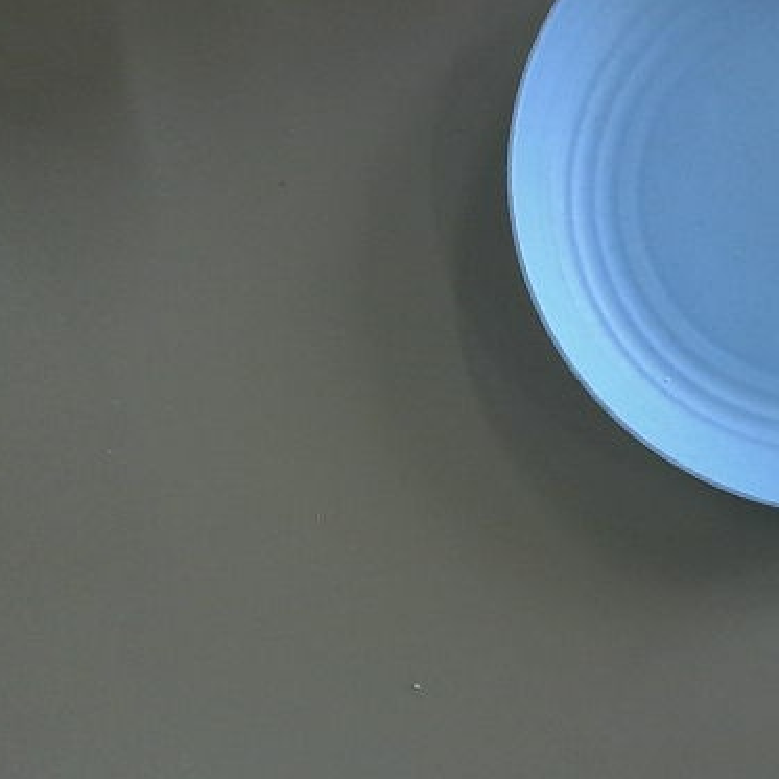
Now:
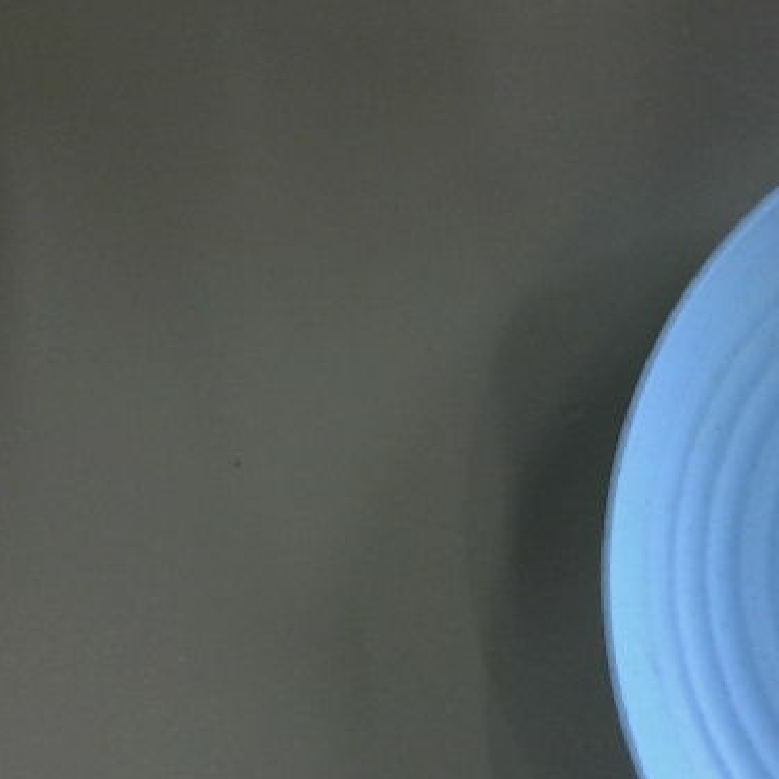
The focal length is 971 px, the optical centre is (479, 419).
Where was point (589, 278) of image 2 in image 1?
[505, 35]
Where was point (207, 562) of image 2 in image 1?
[275, 248]
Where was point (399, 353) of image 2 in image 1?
[383, 101]
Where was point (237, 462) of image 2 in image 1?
[287, 183]
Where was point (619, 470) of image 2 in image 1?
[519, 140]
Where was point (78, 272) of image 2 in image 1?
[175, 75]
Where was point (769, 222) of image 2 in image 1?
out of view
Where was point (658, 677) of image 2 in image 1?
[563, 277]
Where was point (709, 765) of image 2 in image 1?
[604, 333]
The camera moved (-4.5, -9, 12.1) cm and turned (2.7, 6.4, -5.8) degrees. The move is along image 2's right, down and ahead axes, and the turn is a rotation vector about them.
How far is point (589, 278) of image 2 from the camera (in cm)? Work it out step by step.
Same point in image 1: (505, 35)
Lens distortion: small
Corrected for the turn = (505, 35) rotated by (-2.7, -6.4, 5.8) degrees = (433, 86)
Shift in y = 86 - 278 = -192 px
Pixels from centre = 86 - 419 = -333 px
Depth = (focal length * move down - pixels from centre * move ahead) / shift = (971 * (-9) - (-333) * 12.1) / (-192) = (-8739 - (-4029.3)) / (-192) = -4709.7 / (-192) = 24.5 cm
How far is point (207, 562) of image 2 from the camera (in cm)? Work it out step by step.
Same point in image 1: (275, 248)
Lens distortion: small
Corrected for the turn = (275, 248) rotated by (-2.7, -6.4, 5.8) degrees = (177, 265)
Shift in y = 265 - 562 = -297 px
Pixels from centre = 265 - 419 = -154 px
Depth = (focal length * move down - pixels from centre * move ahead) / shift = (971 * (-9) - (-154) * 12.1) / (-297) = (-8739 - (-1863.4)) / (-297) = -6875.6 / (-297) = 23.2 cm
